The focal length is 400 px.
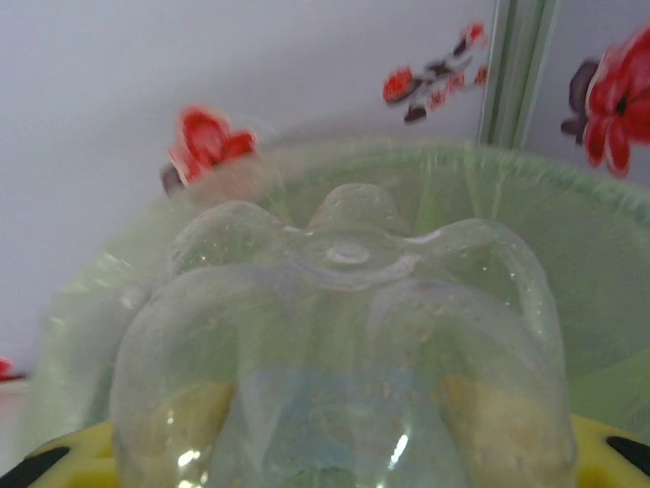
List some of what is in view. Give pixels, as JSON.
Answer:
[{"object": "transparent bottle", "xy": [345, 336]}]

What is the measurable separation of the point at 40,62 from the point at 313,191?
18.7 centimetres

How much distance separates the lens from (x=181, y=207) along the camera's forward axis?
0.198 m

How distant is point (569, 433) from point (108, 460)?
0.073 m

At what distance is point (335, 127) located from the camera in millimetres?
351

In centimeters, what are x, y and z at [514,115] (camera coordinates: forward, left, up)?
(38.4, -18.2, 12.6)

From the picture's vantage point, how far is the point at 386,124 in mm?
369

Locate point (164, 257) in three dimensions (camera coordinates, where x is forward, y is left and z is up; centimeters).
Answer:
(18.6, 7.7, -0.6)

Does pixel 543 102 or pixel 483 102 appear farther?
pixel 483 102

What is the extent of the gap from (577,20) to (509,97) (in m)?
0.083

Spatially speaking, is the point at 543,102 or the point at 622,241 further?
the point at 543,102

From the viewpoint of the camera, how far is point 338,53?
304 millimetres

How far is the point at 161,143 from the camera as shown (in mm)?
302

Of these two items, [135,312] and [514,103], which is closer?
[135,312]

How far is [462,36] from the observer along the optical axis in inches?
13.12

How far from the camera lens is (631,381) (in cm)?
20.4

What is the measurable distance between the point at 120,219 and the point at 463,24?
0.331m

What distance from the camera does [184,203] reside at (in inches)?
7.83
